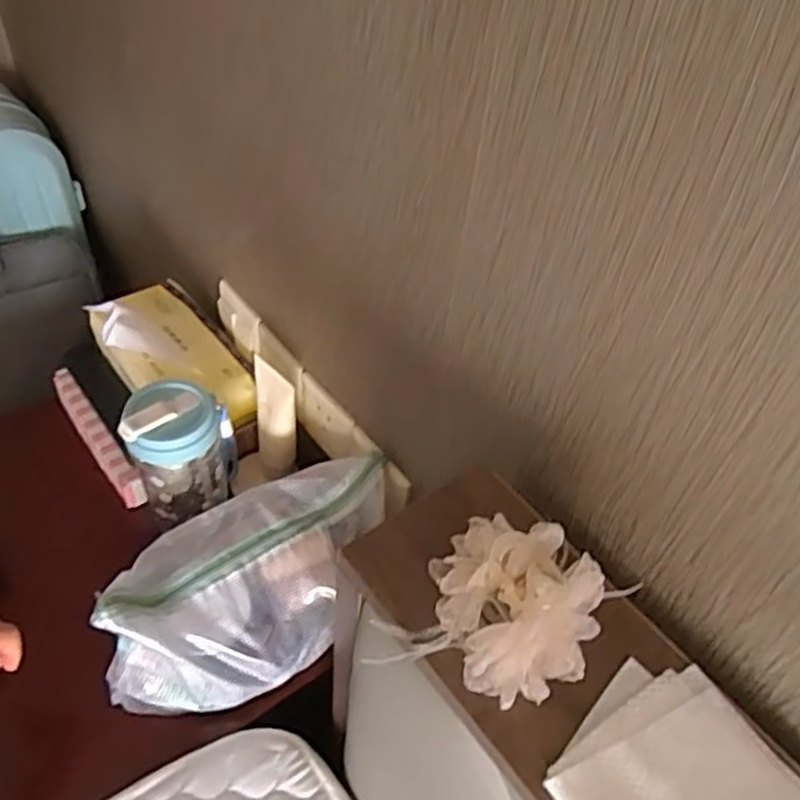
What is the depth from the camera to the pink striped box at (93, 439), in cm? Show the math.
Edge pixels: (55, 372), (143, 505)
Physical size parallel to the image plane: about 17.9 cm
Apparent size = sqrt((143 - 55)^2 + (505 - 372)^2) = 159 px
Focal length: about 720 px
Distance = focal length * physical size / apparent size = 720 * 17.9 / 159 = 81.1 cm
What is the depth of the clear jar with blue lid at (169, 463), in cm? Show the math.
Edge pixels: (154, 382), (210, 509)
Physical size parallel to the image plane: about 13.3 cm
Apparent size = sqrt((210 - 154)^2 + (509 - 382)^2) = 139 px
Distance = focal length * physical size / apparent size = 720 * 13.3 / 139 = 68.9 cm
